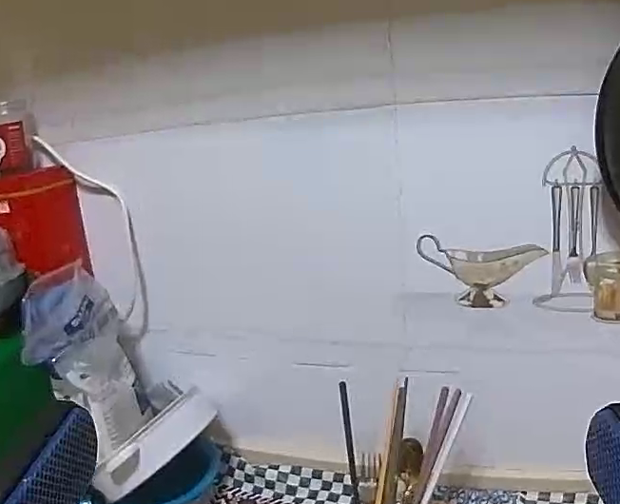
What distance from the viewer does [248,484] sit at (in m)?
0.71

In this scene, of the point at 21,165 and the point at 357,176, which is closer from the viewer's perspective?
the point at 357,176

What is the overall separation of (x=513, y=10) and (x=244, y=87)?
28.9 centimetres

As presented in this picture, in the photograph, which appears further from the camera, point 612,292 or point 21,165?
point 21,165

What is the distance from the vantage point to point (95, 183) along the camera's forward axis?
0.72 m

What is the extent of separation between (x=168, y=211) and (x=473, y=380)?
1.323 feet

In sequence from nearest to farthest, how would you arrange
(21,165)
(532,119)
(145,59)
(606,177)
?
(606,177), (532,119), (145,59), (21,165)

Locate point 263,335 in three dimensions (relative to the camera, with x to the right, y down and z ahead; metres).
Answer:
(-0.055, 0.099, 0.694)

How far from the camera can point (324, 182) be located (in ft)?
1.99

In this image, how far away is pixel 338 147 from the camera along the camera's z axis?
1.934 feet

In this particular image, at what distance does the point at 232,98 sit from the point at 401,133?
0.19 metres

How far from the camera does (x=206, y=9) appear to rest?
0.60m

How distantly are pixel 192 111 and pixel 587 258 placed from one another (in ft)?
1.47

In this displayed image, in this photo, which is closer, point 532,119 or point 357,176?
point 532,119

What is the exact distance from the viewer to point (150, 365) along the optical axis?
2.570 feet

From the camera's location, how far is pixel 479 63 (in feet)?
1.68

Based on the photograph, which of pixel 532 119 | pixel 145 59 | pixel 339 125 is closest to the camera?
pixel 532 119

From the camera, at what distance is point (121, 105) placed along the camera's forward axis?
0.68m

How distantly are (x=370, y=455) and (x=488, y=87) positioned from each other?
45.0 cm

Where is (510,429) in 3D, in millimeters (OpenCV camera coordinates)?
(222, 199, 609)

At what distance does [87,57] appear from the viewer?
0.68 meters

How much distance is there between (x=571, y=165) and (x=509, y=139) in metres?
0.06

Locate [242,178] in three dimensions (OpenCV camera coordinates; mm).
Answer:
(-75, -81, 642)
